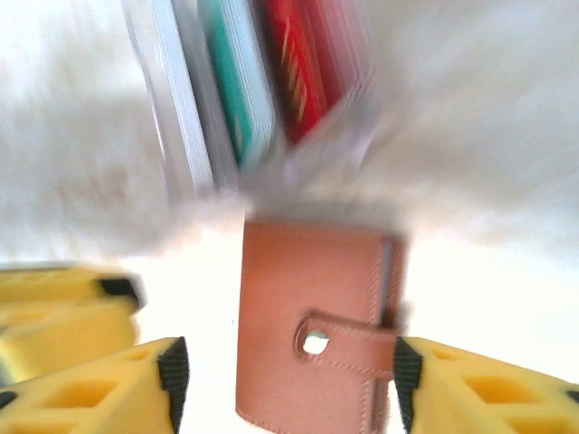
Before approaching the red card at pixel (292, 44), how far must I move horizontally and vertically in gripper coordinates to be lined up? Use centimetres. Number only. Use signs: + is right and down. (0.1, -7.4)
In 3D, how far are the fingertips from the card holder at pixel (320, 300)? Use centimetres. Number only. 7.1
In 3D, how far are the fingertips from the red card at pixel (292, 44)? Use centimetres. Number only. 9.7
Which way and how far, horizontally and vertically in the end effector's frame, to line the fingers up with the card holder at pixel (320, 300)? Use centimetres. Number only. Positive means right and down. (1.4, 3.1)
